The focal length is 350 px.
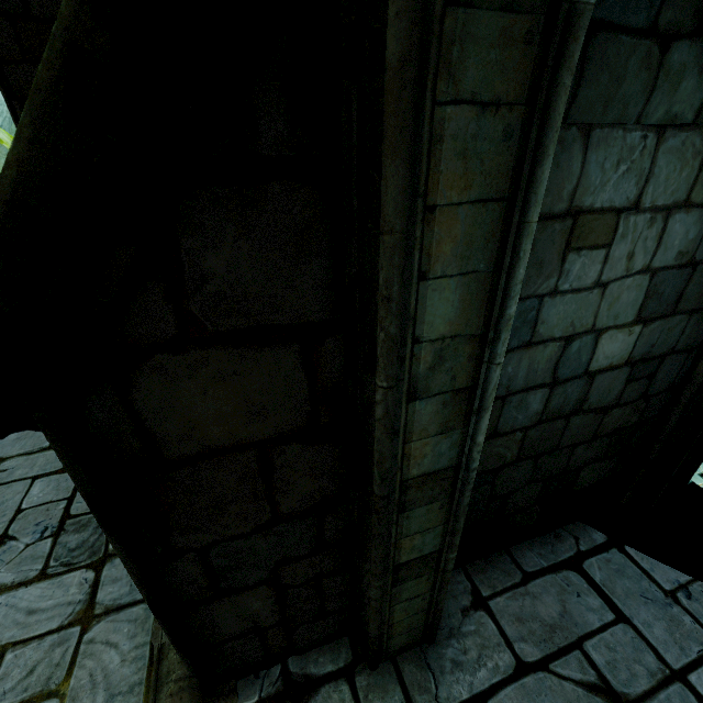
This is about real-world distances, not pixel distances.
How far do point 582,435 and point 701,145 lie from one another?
184 centimetres

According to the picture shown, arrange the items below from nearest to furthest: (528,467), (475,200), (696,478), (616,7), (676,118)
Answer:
(475,200)
(616,7)
(676,118)
(528,467)
(696,478)

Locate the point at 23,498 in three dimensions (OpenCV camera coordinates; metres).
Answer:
(-3.40, 1.52, 3.64)

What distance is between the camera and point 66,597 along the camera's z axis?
2.84 m

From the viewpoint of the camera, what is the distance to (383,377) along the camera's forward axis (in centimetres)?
118

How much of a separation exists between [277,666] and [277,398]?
2280 millimetres

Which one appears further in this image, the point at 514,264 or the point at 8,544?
the point at 8,544

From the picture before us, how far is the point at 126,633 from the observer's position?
2.62m

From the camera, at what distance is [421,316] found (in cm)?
113

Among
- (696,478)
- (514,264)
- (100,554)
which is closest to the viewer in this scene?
(514,264)

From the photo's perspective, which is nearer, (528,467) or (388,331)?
(388,331)

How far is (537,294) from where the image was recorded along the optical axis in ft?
5.78

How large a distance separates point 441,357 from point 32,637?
366cm

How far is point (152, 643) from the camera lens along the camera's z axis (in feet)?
8.42

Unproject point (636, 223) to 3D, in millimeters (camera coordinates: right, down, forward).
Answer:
(1420, -637, 1751)

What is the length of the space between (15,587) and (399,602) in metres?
3.20

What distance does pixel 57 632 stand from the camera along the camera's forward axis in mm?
2631

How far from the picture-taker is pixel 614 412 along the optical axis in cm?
257

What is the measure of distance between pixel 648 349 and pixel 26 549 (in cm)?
529

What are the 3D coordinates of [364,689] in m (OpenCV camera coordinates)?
(0.08, 2.24, 2.33)

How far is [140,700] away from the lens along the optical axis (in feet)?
7.53

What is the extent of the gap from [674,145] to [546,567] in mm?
3115

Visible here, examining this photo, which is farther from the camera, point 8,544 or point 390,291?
point 8,544
